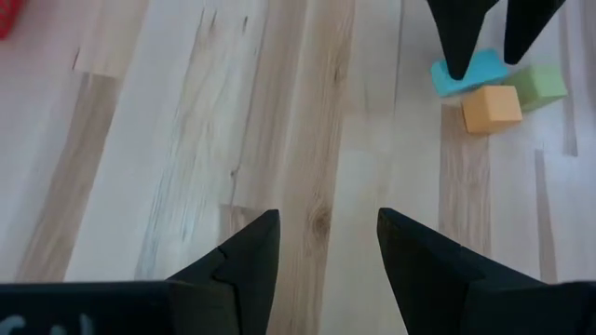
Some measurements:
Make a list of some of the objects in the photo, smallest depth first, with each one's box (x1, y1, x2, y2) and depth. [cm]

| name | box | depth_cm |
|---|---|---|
| orange block | [462, 86, 522, 134] | 23.7 |
| green block | [502, 65, 568, 112] | 24.8 |

